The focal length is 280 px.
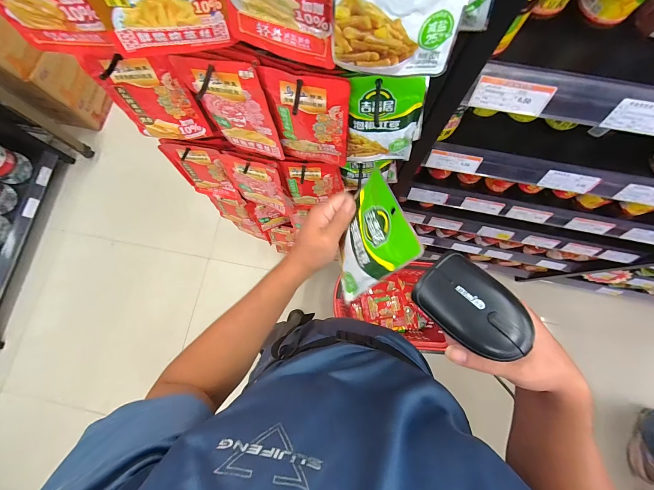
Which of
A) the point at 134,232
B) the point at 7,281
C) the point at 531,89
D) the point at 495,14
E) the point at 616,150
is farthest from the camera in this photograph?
the point at 134,232

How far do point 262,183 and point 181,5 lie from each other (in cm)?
29.8

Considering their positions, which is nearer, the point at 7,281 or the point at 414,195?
the point at 414,195

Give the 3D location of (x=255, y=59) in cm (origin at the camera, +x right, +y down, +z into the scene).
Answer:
(-8.1, -21.3, 32.2)

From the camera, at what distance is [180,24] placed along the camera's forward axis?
0.273 metres

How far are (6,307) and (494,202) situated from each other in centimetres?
201.0

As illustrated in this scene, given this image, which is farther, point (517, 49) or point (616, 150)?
point (616, 150)

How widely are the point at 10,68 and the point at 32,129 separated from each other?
0.777 feet

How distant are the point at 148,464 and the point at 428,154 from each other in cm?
55.8

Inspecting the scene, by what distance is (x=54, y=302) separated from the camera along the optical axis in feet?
4.759

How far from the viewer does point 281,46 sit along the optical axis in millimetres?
289

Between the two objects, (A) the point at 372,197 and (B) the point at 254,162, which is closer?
(A) the point at 372,197

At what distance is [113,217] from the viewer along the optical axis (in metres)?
1.696

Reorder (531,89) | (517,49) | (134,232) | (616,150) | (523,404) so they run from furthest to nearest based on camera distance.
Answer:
1. (134,232)
2. (616,150)
3. (517,49)
4. (531,89)
5. (523,404)

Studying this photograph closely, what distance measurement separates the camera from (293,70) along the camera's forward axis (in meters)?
0.318

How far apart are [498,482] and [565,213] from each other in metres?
0.687

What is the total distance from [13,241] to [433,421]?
187.1cm

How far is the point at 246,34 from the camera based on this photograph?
0.292 meters

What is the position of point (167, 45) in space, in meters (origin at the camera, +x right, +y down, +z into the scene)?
(-0.165, -0.207, 0.291)

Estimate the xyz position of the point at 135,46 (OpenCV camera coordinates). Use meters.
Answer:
(-0.194, -0.202, 0.285)

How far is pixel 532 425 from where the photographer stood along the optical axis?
30.1cm

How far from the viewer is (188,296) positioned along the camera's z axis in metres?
1.717

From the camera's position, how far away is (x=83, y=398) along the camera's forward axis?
1381 mm
